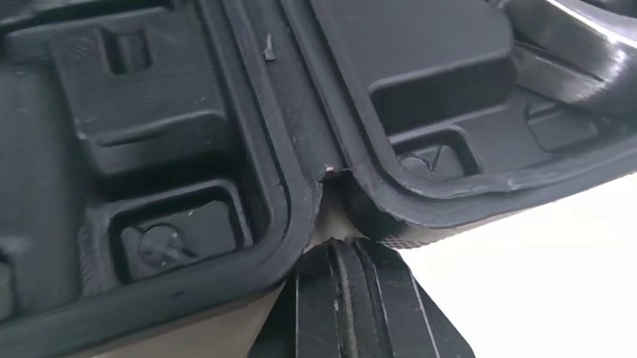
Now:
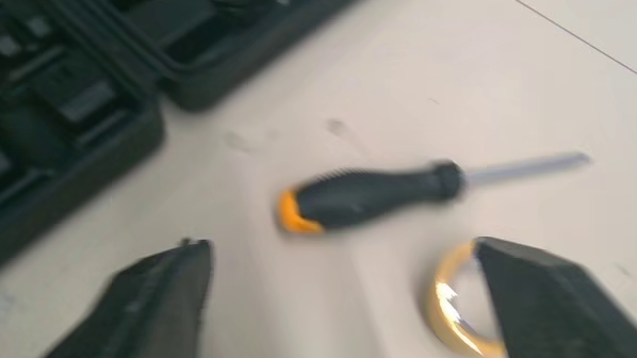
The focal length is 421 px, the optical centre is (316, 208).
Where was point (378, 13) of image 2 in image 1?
out of view
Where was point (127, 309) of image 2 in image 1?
on the gripper
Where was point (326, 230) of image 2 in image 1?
out of view
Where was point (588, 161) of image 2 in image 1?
out of view
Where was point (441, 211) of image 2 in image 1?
out of view
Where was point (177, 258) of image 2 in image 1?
on the gripper
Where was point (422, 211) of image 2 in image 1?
out of view
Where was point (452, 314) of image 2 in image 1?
out of view
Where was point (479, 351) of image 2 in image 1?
out of view
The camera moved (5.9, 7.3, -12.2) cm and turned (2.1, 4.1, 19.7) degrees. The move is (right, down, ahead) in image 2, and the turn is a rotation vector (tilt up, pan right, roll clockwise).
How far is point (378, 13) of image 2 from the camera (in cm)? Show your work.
Match in image 1: out of view, so can't triangulate
Estimated depth ≈ 25.2 cm
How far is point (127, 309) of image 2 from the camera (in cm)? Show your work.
Match in image 1: it moves with the camera, so can't triangulate
Estimated depth ≈ 6.3 cm
